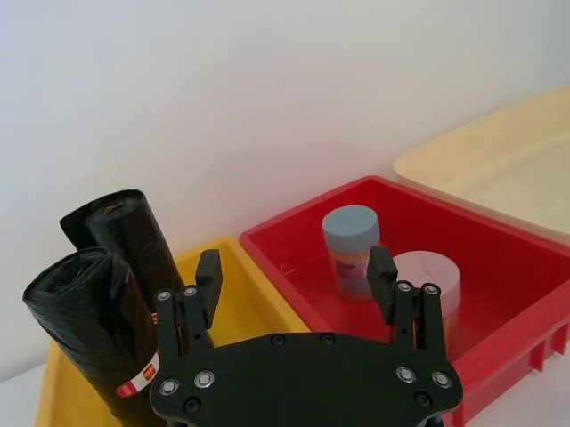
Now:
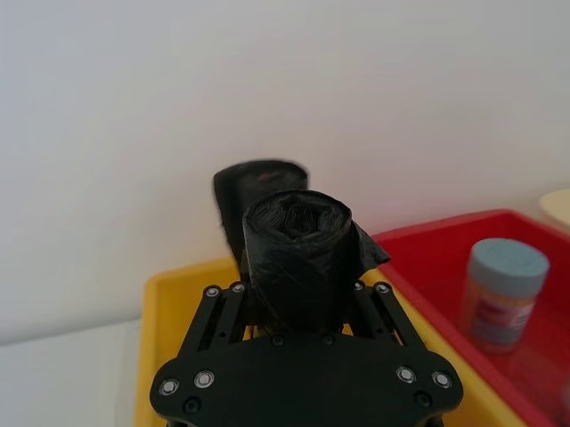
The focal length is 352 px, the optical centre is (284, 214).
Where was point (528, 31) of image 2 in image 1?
[345, 24]
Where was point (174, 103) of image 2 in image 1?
[33, 162]
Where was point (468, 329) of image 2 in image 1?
[341, 287]
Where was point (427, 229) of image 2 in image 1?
[302, 210]
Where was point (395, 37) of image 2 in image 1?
[223, 57]
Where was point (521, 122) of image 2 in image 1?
[369, 98]
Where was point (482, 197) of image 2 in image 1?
[356, 168]
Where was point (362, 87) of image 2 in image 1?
[208, 105]
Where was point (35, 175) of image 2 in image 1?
out of view
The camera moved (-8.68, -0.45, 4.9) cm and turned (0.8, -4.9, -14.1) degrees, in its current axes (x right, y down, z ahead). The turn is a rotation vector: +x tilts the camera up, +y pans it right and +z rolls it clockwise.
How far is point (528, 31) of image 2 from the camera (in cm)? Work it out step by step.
In image 1: (345, 24)
Lens distortion: small
With the camera's turn undone = (345, 24) rotated by (-0.8, 4.9, 14.1) degrees = (421, 50)
Disparity in x = 421 − 528 = -107 px
Pixels from centre = 421 − 284 = 137 px
Depth = (focal length × move right − pixels from centre × move ahead) ÷ disparity = (352 × (-8.68) − 137 × 4.9) ÷ (-107) = (-3055.36 − 671.3) ÷ (-107) = -3726.66 ÷ (-107) = 34.8 cm
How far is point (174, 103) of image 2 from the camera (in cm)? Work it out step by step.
In image 1: (33, 162)
Lens distortion: small
With the camera's turn undone = (33, 162) rotated by (-0.8, 4.9, 14.1) degrees = (94, 117)
Disparity in x = 94 − 174 = -80 px
Pixels from centre = 94 − 284 = -190 px
Depth = (focal length × move right − pixels from centre × move ahead) ÷ disparity = (352 × (-8.68) − (-190) × 4.9) ÷ (-80) = (-3055.36 − (-931)) ÷ (-80) = -2124.36 ÷ (-80) = 26.6 cm
